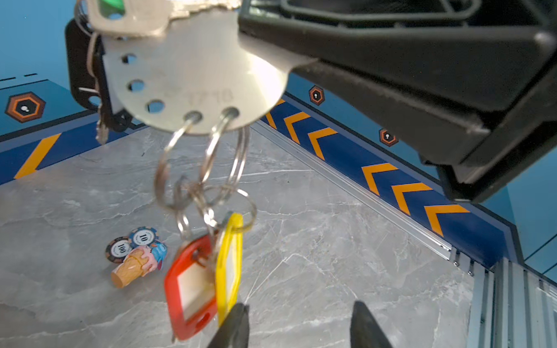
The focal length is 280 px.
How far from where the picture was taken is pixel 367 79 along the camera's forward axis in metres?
0.08

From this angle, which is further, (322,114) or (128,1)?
(322,114)

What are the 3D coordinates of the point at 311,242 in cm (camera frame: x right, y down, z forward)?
(6.1, 11.3, 50.1)

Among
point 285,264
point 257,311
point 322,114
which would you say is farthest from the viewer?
point 322,114

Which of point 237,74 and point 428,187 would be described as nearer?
point 237,74

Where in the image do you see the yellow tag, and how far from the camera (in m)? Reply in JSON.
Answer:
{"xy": [229, 259], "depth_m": 0.092}

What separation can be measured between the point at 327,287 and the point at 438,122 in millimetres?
411

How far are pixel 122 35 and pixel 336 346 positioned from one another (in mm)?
422

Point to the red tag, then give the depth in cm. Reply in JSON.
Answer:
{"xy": [190, 289], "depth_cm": 9.5}

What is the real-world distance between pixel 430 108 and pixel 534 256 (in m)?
0.67

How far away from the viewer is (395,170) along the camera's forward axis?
2.070 ft

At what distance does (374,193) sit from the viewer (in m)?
0.69

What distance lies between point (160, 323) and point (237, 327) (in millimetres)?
353

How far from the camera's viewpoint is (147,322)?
1.230ft

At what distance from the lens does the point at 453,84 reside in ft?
0.23

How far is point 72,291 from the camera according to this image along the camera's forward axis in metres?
0.38

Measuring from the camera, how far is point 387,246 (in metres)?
0.53

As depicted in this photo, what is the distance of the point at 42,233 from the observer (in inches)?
16.90

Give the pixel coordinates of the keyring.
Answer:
(196, 73)

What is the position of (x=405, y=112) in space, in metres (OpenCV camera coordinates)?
(0.039, -0.018, 0.082)
